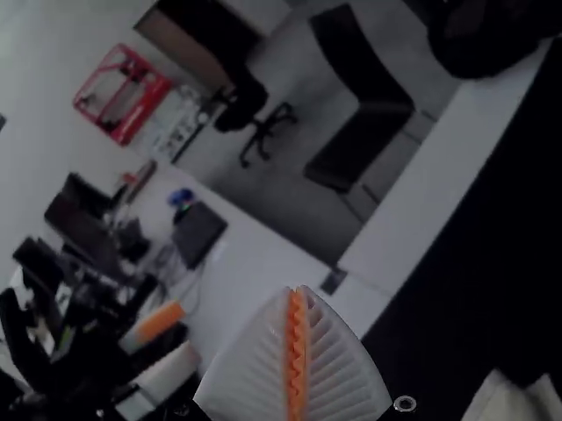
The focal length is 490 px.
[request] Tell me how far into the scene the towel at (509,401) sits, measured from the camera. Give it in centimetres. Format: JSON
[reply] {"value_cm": 35.0}
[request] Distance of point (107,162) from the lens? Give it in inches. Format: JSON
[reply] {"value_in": 225.5}
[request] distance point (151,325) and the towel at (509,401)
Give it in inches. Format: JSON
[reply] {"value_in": 12.1}
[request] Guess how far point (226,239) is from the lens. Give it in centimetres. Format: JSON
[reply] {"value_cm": 134.5}
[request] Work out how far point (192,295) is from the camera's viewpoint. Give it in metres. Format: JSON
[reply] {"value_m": 1.281}
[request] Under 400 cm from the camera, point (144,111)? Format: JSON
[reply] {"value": false}
